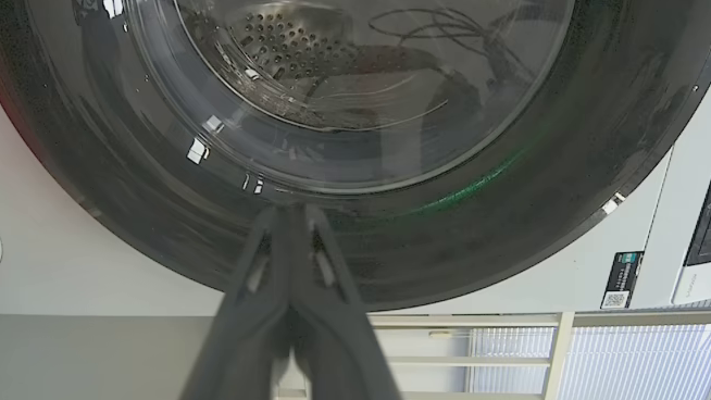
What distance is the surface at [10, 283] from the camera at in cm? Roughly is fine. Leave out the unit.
47
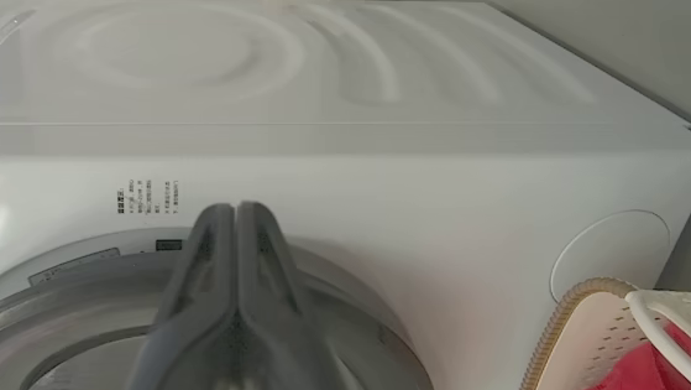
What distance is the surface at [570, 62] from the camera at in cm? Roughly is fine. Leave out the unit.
61
